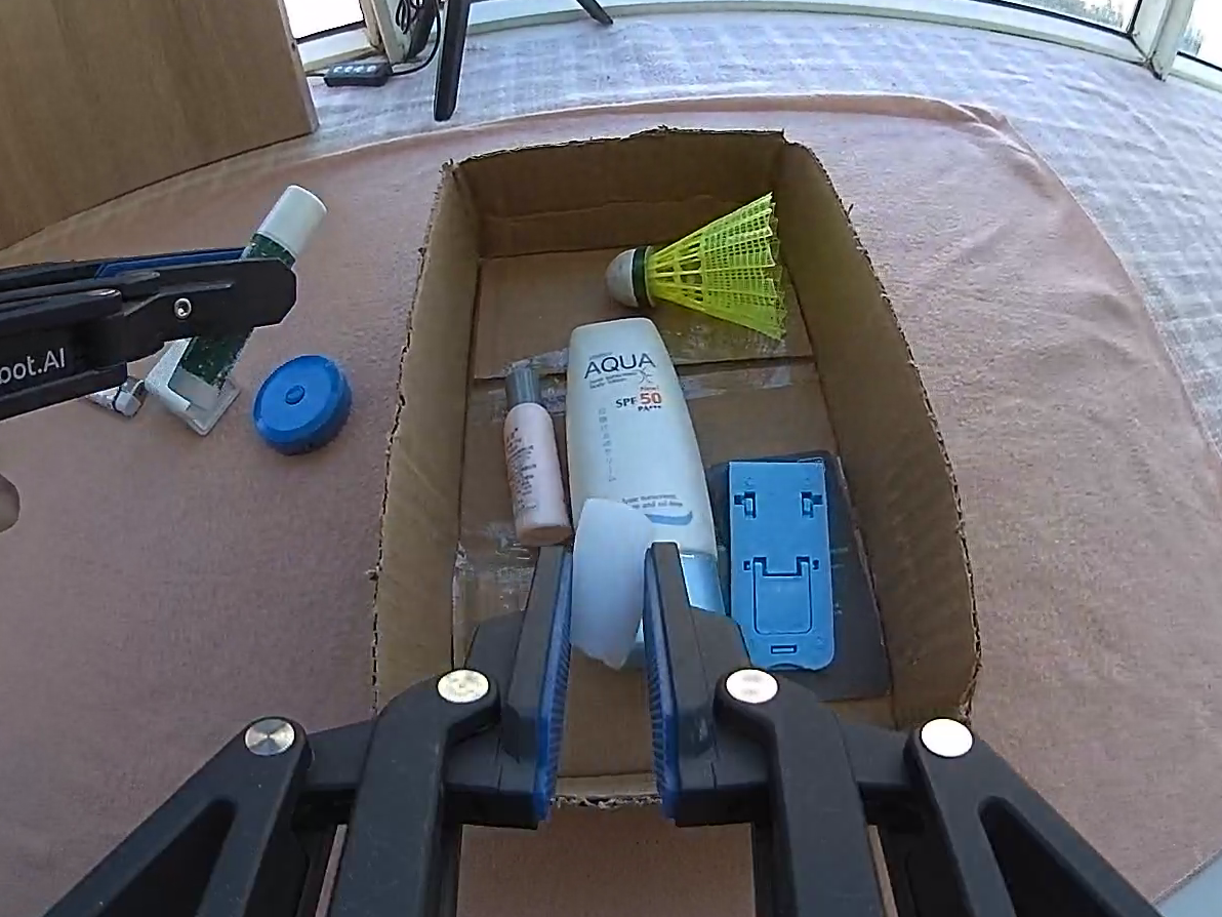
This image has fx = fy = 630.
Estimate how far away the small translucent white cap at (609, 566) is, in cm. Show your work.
True size ≈ 3.2 cm
Opposite edges: (596, 659), (618, 503)
Size in the image = √((618 − 596)² + (659 − 503)²) = 158 px
Distance from the camera = focal length × true size ÷ size in the image = 630 × 3.2 ÷ 158 = 12.8 cm
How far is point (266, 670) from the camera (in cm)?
21.3
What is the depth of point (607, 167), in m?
0.283
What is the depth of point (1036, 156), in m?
0.353
